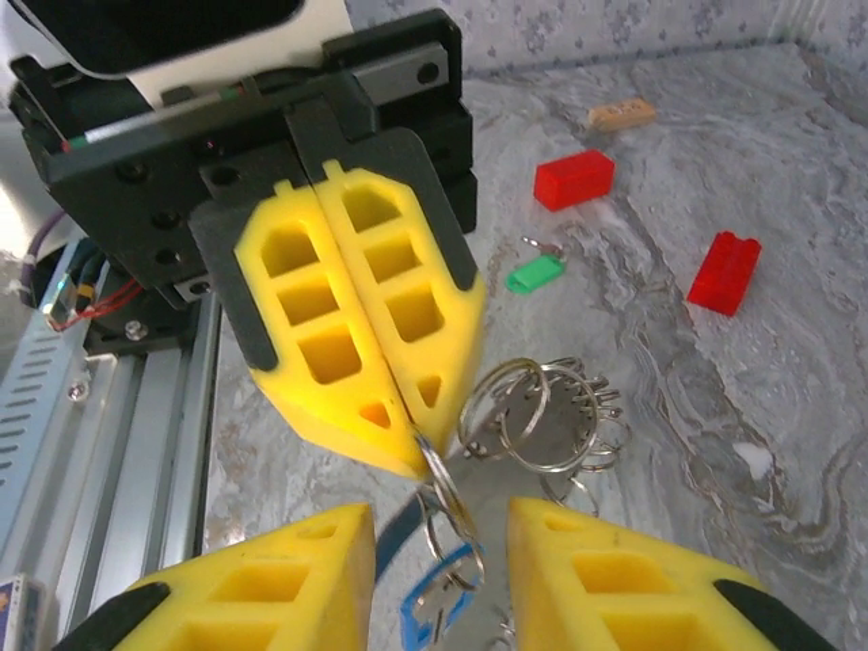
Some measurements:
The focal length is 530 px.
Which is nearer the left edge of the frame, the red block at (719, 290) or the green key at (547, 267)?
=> the green key
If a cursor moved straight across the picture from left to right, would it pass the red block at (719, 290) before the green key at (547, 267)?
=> no
